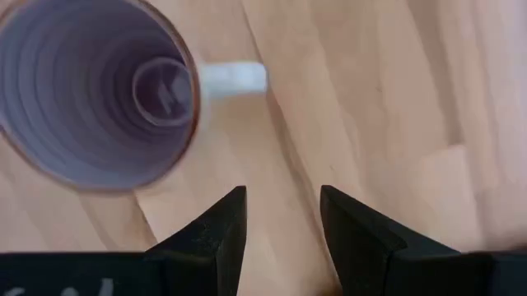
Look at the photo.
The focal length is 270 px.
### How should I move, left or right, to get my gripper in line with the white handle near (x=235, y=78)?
left

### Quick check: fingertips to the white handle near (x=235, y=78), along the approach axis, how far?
approx. 11.7 centimetres

